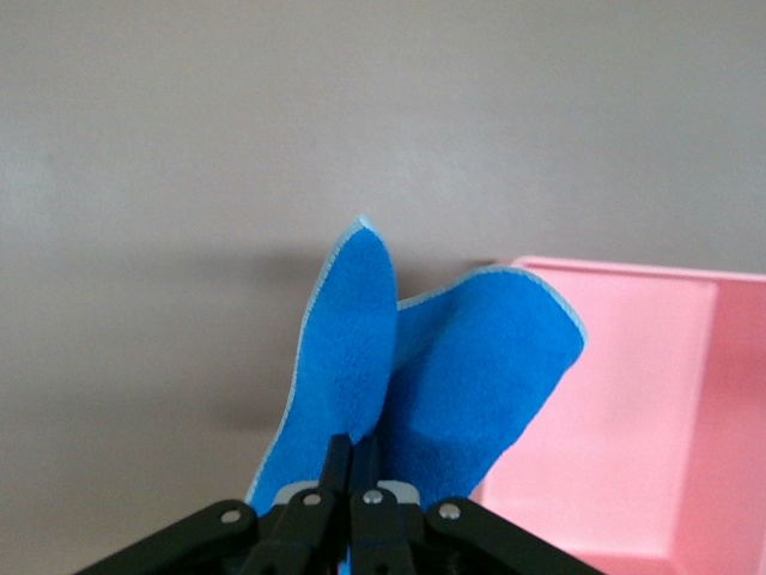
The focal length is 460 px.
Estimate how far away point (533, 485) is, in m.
0.47
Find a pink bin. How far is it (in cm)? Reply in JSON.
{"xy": [637, 470], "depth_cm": 46.9}
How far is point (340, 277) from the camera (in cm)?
18.4
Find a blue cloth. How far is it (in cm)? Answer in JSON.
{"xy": [445, 371], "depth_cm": 17.1}
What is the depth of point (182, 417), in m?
0.46
